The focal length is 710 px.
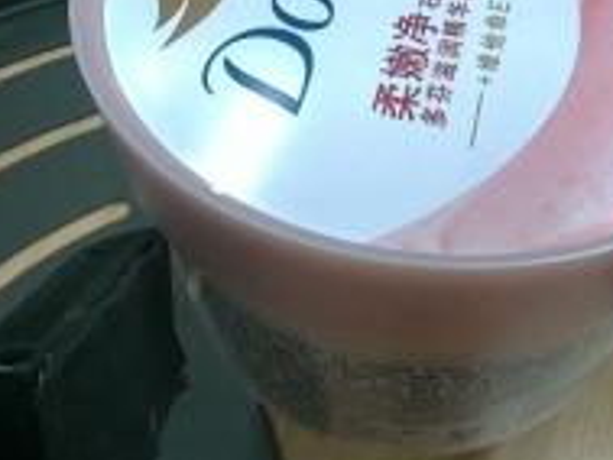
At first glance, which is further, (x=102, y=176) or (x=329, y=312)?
(x=102, y=176)

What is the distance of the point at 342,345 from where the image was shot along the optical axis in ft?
0.256

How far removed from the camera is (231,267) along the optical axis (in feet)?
0.247

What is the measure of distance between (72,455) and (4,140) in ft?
0.616

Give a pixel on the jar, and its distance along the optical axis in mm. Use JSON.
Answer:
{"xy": [439, 137], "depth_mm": 70}

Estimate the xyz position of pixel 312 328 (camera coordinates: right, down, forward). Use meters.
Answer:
(0.001, 0.011, 0.077)

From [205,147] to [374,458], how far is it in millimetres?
117

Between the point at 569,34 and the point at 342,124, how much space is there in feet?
0.092

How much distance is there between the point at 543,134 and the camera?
0.069 metres

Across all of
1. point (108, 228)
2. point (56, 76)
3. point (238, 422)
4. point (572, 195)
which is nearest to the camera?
point (572, 195)

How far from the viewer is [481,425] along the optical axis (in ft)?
0.312

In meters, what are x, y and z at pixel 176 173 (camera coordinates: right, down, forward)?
(-0.012, -0.005, 0.069)

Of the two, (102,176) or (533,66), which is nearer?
(533,66)

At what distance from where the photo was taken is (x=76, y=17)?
0.080 m

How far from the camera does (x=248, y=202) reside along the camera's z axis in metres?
0.067

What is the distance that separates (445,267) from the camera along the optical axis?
0.062 metres

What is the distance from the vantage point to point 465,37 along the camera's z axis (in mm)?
76
